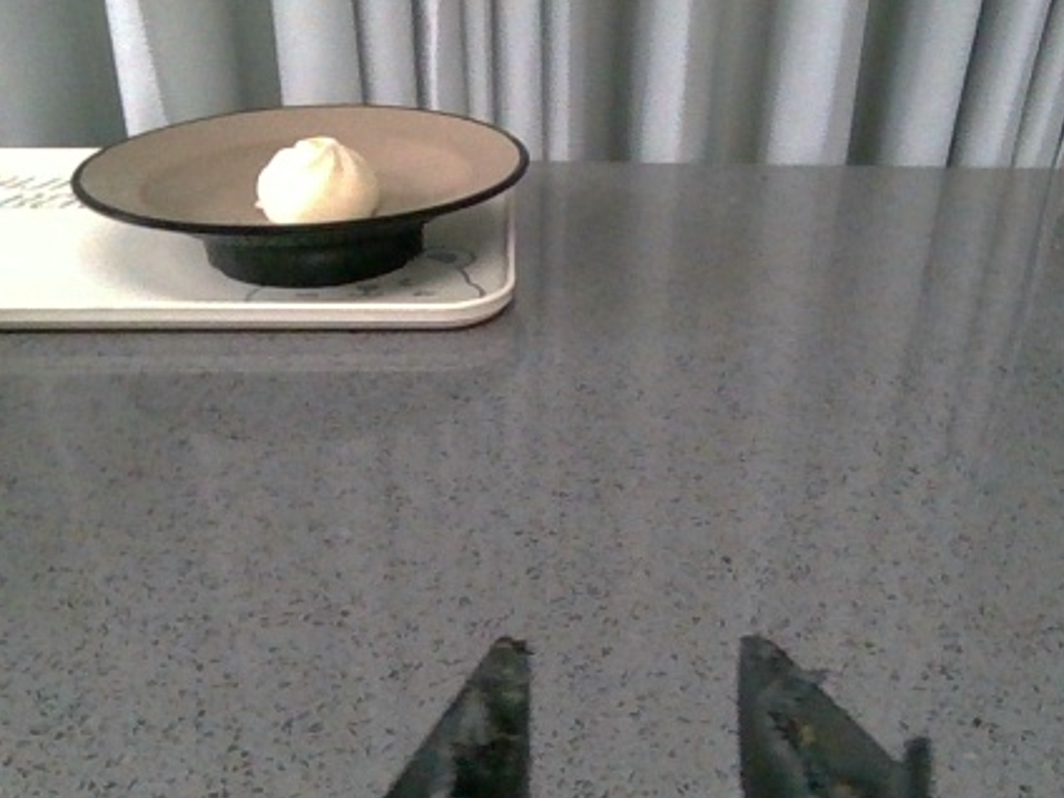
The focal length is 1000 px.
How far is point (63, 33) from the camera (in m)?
0.696
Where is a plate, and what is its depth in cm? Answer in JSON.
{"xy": [186, 176], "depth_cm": 53.8}
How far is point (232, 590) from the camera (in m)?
0.291
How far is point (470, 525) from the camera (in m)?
0.320
